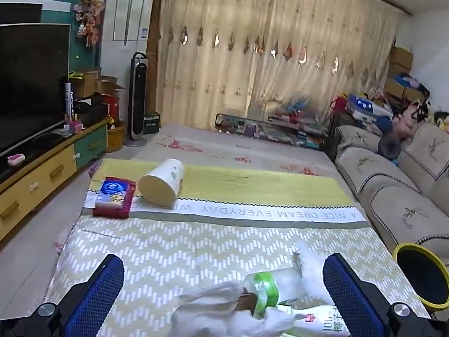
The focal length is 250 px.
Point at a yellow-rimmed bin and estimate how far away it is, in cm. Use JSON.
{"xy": [423, 275], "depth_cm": 51.7}
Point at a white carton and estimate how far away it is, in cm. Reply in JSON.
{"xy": [319, 320], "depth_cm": 24.2}
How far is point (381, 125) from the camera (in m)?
2.025
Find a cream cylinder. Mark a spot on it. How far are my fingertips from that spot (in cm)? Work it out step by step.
Where the fingertips would meet: pixel (220, 254), depth ≈ 13.1 cm
Cream cylinder: pixel (163, 182), depth ≈ 42.9 cm
Ahead = object depth − fingertip depth = 42.9 − 13.1 = 29.8 cm
Right of the fingertips ≈ -10.2 cm
Down from the fingertips ≈ -4.9 cm
Total distance = √(ahead² + right² + down²) = √(29.8² + (-10.2)² + (-4.9)²) = 31.9 cm
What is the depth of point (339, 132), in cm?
225.5
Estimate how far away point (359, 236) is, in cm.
45.9
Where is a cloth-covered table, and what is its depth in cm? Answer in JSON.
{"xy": [182, 246], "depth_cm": 37.3}
